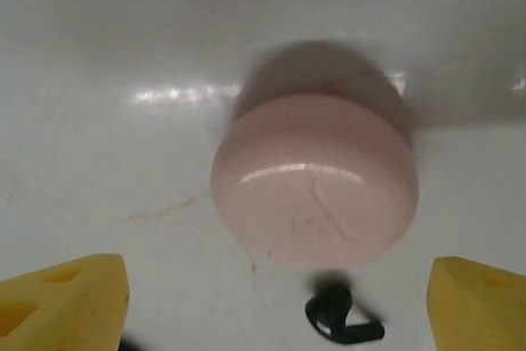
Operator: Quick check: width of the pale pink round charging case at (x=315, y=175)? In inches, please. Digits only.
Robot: 1.9
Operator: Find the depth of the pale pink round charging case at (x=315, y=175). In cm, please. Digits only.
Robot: 9.8
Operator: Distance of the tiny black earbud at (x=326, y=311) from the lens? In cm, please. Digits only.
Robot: 14.7
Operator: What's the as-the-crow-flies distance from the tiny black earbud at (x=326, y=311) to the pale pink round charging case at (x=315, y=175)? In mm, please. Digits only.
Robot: 72
